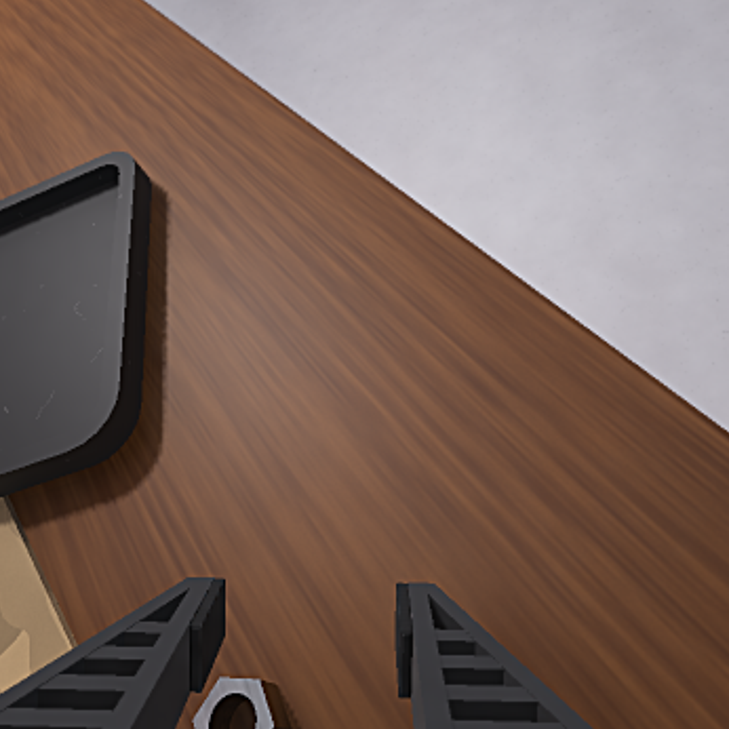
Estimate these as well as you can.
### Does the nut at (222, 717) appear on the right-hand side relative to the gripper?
no

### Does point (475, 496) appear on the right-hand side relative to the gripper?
yes

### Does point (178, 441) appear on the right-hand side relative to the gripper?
no

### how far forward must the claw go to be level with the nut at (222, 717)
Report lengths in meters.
about 0.012 m

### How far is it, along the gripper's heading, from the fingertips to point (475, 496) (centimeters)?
about 2.7 cm

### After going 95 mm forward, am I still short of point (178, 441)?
no

